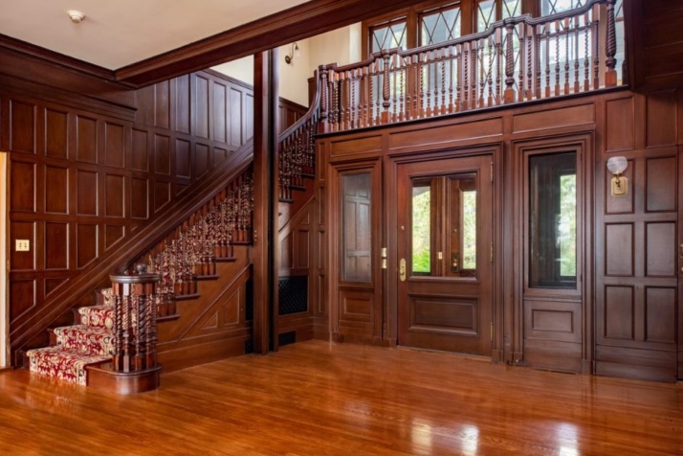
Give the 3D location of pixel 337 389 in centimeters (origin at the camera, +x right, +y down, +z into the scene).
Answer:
(-4, 135, 422)

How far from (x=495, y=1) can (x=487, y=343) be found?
16.5 feet

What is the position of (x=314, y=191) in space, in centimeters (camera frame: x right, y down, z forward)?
(-37, -50, 675)

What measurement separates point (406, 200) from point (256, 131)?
1.95 meters

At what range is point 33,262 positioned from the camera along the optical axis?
496cm

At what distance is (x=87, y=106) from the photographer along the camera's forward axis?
18.0 feet

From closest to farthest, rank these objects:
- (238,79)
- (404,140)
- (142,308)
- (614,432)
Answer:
(614,432), (142,308), (404,140), (238,79)

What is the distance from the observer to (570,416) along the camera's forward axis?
358 cm

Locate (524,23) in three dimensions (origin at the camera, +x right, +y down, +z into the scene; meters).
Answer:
(1.94, -2.16, 5.28)

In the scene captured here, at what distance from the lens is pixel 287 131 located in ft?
21.1

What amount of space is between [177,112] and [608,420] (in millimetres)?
5776

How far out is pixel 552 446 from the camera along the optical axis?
299 centimetres

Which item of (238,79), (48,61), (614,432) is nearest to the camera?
(614,432)

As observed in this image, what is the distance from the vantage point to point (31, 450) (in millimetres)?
2894

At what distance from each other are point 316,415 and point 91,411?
5.32 feet

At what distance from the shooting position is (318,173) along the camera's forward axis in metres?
6.75

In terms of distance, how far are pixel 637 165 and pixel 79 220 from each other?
569cm

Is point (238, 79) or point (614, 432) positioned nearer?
point (614, 432)

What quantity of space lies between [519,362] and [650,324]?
127 centimetres

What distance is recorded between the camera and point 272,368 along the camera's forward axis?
4962 mm

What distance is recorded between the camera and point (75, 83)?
5352mm

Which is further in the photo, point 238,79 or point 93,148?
point 238,79
